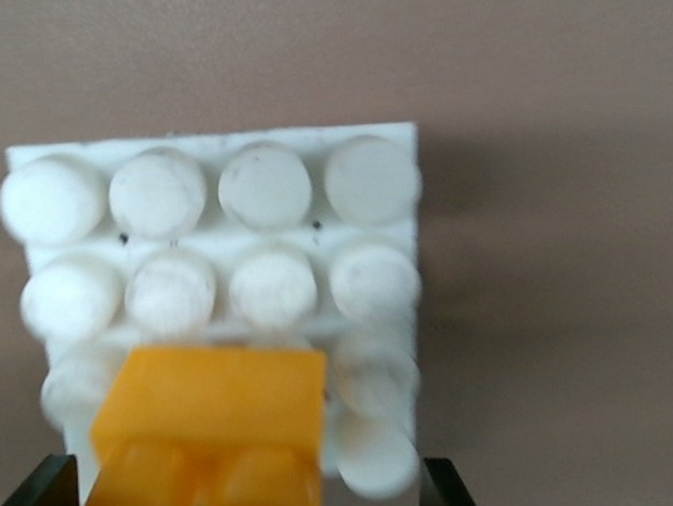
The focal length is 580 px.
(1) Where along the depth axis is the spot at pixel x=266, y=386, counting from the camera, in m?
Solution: roughly 0.17 meters
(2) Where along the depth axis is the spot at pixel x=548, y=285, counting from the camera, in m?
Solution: roughly 0.21 meters
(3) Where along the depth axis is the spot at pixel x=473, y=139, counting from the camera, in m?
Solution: roughly 0.19 meters
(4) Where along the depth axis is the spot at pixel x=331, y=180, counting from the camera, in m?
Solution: roughly 0.17 meters
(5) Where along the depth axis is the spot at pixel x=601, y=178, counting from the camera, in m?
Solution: roughly 0.20 meters
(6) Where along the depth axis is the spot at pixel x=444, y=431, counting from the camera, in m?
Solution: roughly 0.22 meters
